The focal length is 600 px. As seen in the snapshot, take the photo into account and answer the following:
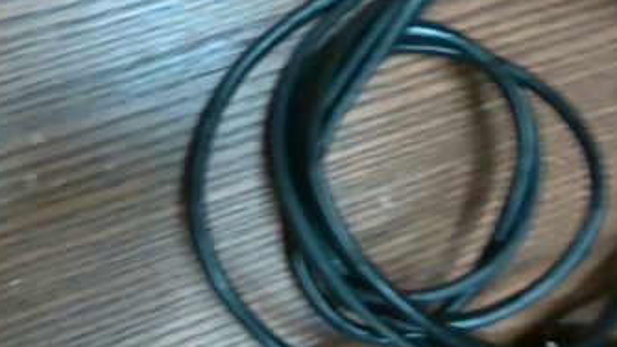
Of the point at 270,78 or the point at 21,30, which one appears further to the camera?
the point at 270,78

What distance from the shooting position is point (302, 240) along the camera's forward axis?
0.153 metres

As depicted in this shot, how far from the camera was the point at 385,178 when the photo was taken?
0.178 m

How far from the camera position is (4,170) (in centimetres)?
14.6

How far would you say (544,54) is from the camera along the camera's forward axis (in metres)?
0.192

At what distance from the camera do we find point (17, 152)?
0.147 metres

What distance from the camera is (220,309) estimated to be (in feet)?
0.542

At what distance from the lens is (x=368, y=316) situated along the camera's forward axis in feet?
0.509

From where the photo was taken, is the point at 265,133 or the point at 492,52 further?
the point at 492,52

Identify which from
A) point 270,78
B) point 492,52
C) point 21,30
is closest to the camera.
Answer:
point 21,30

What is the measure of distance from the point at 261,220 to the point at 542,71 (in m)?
0.099

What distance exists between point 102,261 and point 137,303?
15mm

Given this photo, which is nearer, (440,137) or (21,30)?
(21,30)

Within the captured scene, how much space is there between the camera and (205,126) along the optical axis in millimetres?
158

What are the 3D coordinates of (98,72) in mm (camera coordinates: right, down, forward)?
(-55, -26, 152)

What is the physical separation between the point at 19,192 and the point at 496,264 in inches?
5.10

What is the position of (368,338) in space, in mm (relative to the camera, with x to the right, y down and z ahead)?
(16, 45, 166)

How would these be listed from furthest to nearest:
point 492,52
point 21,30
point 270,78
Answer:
1. point 492,52
2. point 270,78
3. point 21,30

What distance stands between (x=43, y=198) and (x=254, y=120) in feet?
0.196

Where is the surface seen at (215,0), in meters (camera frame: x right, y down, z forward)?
(-0.025, -0.047, 0.161)

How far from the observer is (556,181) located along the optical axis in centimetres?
19.6

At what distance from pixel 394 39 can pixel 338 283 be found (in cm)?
6.5

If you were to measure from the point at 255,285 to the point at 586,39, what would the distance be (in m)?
0.128
